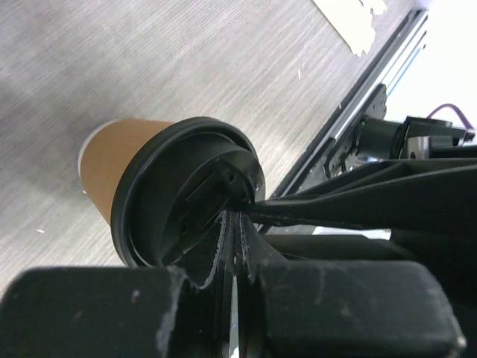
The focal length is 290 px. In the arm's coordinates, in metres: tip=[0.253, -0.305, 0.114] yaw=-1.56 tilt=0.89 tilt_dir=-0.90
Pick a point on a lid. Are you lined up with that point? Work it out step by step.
Lid: at (175, 205)
Spot straight below the gripper: (135, 168)
Offset right in the image: about -0.033 m (measured parallel to the ground, though from here the point appears right of the landing spot)
Offset up in the image: about 0.018 m (measured parallel to the ground, though from here the point appears below the landing spot)
Image right, in the arm's axes = (cos(yaw), sin(yaw)) = (cos(-1.56), sin(-1.56)) = (0.011, -1.000)
Image up, in the arm's axes = (-sin(yaw), cos(yaw)) = (1.000, 0.011)
Move = offset right * image right + offset up * image up = -0.033 * (0.011, -1.000) + 0.018 * (1.000, 0.011) = (0.018, 0.033) m
Goal = tip + move = (0.253, -0.305) + (0.018, 0.033) = (0.271, -0.272) m
Distance to move = sqrt(0.018^2 + 0.033^2) = 0.038 m
Lined up (within 0.02 m)? 0.038 >= 0.02, so no
